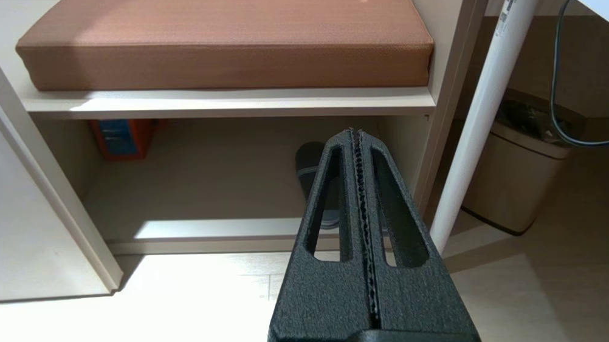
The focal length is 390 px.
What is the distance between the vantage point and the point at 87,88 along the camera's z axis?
27.06 inches

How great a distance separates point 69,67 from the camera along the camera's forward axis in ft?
2.168

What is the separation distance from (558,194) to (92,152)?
1.254 meters

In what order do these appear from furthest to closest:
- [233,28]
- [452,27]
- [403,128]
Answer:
[403,128]
[233,28]
[452,27]

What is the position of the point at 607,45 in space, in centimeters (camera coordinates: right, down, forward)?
(90.1, -37.2, 112.7)

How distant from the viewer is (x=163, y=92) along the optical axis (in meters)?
0.686

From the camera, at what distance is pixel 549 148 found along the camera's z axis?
78.4 cm

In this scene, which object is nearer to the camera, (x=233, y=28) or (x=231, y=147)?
(x=233, y=28)

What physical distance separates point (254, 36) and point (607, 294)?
0.934m

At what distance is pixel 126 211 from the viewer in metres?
0.964

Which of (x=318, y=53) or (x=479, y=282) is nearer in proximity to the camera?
(x=318, y=53)

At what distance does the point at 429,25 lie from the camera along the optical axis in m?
0.680

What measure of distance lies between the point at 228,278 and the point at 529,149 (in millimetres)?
716

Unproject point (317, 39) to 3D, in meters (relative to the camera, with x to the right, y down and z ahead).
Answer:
(0.021, -0.215, 0.640)

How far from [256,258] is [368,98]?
0.479 meters

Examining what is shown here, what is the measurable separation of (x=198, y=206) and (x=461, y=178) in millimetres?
614

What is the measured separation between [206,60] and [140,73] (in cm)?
11.8

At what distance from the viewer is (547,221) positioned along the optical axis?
3.268 feet

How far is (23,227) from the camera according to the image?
0.706 meters

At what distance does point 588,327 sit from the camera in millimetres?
809

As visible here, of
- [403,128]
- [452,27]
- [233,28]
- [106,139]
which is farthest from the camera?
[106,139]

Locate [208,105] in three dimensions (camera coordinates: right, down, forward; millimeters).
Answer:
(-160, -110, 662)

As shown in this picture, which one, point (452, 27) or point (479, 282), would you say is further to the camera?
point (479, 282)
